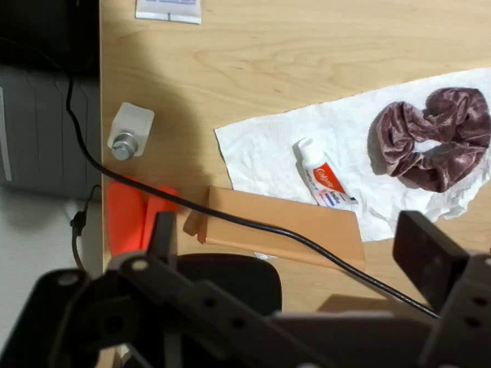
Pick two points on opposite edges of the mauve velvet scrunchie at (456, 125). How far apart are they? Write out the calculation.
Real span ≈ 8.3 cm
Edge pixels: (422, 110), (446, 191)
Span in the image = √((446 - 422)² + (191 - 110)²) = 84 px
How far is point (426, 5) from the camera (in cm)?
33.2
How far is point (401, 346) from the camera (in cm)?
8.7
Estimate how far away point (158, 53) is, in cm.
35.1
